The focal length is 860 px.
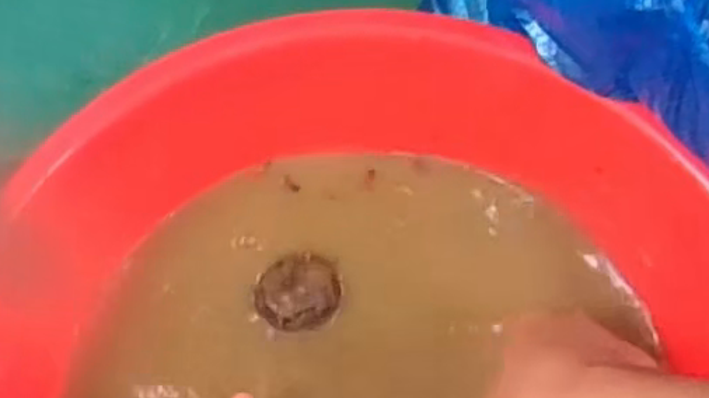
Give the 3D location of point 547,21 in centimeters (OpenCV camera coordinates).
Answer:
(8.4, -7.8, 39.0)

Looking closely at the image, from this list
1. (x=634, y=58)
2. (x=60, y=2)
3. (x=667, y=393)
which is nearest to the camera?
(x=667, y=393)

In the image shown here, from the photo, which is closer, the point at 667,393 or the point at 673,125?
the point at 667,393

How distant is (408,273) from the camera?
19.29 inches

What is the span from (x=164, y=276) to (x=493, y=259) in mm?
183

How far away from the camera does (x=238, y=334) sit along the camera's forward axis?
1.548ft

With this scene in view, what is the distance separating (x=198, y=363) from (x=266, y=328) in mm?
43

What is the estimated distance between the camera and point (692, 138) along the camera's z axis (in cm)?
37.6

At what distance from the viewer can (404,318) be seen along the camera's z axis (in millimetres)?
484

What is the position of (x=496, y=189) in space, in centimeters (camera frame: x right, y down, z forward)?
(8.0, -0.5, 49.6)

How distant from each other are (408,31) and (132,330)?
21.0cm

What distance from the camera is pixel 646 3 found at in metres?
0.32

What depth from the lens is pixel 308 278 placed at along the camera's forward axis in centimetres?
47.5

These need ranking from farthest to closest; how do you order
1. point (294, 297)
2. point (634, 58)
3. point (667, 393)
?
1. point (294, 297)
2. point (634, 58)
3. point (667, 393)

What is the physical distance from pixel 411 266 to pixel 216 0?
22.9 centimetres

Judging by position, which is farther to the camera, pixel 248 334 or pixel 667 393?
pixel 248 334

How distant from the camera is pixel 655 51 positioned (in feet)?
1.15

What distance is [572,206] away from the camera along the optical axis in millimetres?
487

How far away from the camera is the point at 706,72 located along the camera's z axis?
0.33 meters

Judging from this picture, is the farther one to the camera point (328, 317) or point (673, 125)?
point (328, 317)

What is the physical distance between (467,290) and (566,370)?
0.13 m

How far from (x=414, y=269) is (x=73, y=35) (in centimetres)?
28.0

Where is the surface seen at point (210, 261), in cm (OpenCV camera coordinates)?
(-8.0, 3.5, 47.6)
